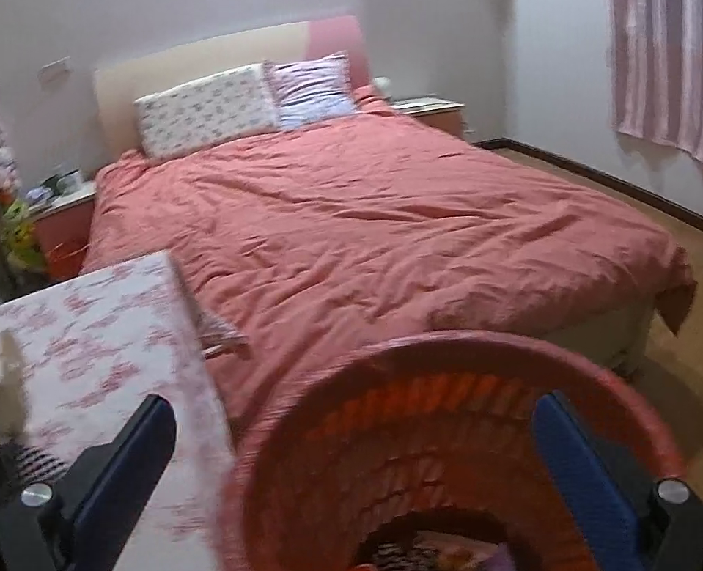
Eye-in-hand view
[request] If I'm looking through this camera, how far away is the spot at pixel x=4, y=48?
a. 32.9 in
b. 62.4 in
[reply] b
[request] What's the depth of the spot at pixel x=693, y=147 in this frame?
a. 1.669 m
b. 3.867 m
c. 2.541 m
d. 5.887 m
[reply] a
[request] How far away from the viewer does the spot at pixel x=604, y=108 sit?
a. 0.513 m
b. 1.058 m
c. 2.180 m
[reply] c
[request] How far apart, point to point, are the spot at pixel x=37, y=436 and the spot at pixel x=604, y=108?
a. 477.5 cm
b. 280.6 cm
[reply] b
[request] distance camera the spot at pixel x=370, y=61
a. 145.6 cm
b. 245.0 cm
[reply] b
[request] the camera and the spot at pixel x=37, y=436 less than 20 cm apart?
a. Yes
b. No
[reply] b
